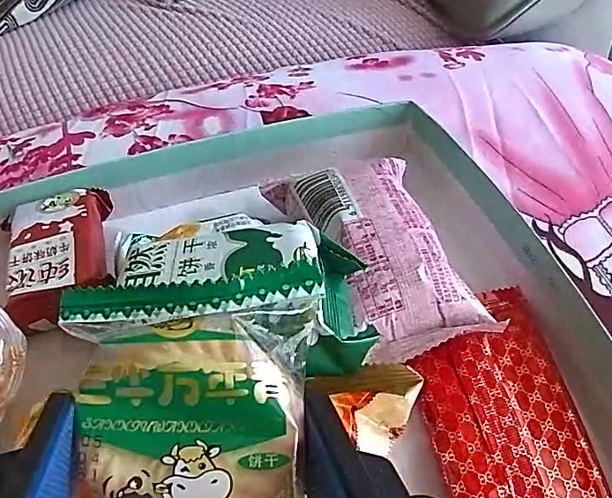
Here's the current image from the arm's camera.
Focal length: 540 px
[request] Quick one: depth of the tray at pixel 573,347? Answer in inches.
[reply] 7.2
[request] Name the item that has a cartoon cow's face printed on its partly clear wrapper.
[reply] A packet of biscuits
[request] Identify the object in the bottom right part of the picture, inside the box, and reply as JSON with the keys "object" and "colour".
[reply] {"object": "wrapped packet", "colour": "red"}
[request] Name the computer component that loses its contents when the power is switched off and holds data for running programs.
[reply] RAM
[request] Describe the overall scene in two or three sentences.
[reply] Several wrapped snacks lie in a shallow, pale green-edged box resting on pink floral fabric. The wrappers are mostly green, pink and red, and some have cow pictures and Chinese writing. Dark gripper fingers reach in from the bottom of the picture.
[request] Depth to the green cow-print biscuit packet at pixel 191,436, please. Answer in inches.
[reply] 4.1
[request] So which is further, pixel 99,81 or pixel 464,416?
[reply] pixel 99,81
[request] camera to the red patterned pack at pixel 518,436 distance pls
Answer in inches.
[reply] 6.4
